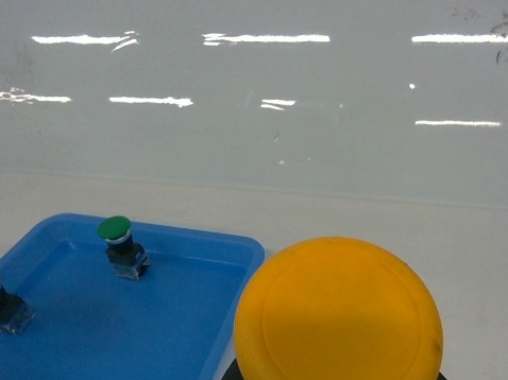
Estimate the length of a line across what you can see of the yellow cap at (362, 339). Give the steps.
True size: about 3.6 cm
Endpoints: (235, 339), (441, 339)
Size in pixels = 441 - 235 = 206 px
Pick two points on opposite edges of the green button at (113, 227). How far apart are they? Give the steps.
True size: about 3.6 cm
Endpoints: (98, 227), (129, 227)
Size in pixels = 129 - 98 = 31 px
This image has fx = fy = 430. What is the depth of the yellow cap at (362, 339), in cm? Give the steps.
Depth = focal length * true size / size in pixels = 430 * 3.6 / 206 = 7.5 cm
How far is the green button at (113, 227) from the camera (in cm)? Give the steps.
Depth = focal length * true size / size in pixels = 430 * 3.6 / 31 = 49.9 cm
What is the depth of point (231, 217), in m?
0.602
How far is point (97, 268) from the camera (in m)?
0.543
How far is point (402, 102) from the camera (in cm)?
57.2
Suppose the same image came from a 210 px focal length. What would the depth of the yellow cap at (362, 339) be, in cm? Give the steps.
Depth = focal length * true size / size in pixels = 210 * 3.6 / 206 = 3.7 cm
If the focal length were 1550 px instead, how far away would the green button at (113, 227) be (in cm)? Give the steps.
Depth = focal length * true size / size in pixels = 1550 * 3.6 / 31 = 180.0 cm
